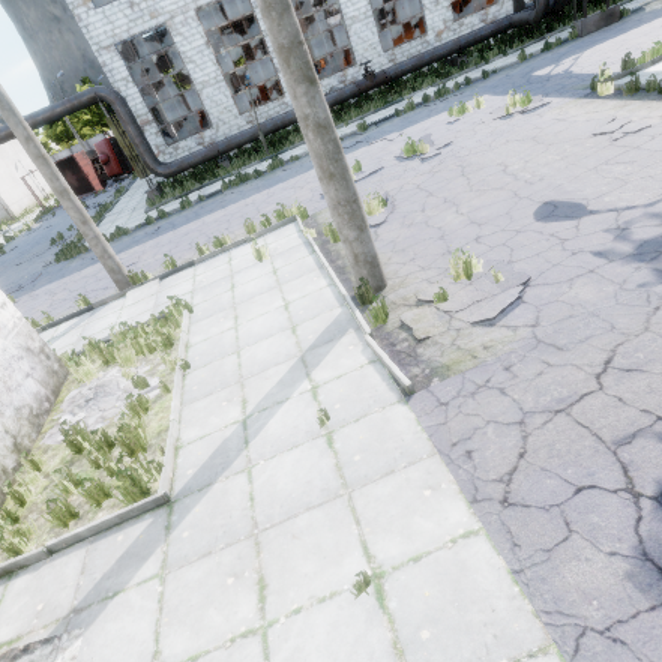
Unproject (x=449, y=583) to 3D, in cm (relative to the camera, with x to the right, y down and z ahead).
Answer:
(92, 196, 351)

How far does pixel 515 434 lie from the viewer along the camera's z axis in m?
4.51

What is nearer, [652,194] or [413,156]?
[652,194]

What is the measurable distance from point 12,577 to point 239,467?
2.86m

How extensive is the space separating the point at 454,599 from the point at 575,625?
2.73ft

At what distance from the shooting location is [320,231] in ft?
39.3

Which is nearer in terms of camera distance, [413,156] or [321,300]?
[321,300]

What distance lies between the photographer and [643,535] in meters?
3.29

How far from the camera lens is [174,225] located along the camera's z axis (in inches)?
749

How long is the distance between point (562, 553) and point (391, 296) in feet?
16.5

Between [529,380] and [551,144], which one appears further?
[551,144]

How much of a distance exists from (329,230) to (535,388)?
292 inches

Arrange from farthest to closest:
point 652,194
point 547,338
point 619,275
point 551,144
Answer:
1. point 551,144
2. point 652,194
3. point 619,275
4. point 547,338

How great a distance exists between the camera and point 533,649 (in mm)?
2933

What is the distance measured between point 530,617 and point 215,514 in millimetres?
3306

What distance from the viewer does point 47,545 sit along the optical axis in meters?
5.45

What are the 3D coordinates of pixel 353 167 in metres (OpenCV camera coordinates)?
(0.75, -5.04, 15.62)

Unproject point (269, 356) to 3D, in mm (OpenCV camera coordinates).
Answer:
(-958, 435, 7639)

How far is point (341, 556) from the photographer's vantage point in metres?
4.07

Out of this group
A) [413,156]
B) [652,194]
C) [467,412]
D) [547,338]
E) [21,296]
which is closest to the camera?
[467,412]

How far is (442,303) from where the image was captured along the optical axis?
703 centimetres

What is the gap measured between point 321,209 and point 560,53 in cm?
1374

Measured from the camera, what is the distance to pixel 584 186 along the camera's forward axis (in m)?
8.69
